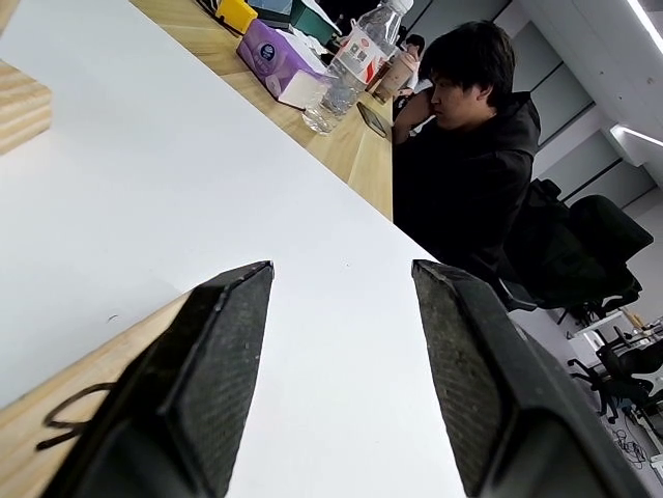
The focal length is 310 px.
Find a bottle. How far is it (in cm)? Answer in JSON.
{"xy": [369, 46], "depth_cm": 45.2}
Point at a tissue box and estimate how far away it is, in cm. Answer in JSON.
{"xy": [282, 61], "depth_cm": 48.4}
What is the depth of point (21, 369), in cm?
10.9
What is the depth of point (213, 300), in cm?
6.7
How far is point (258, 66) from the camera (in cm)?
50.3
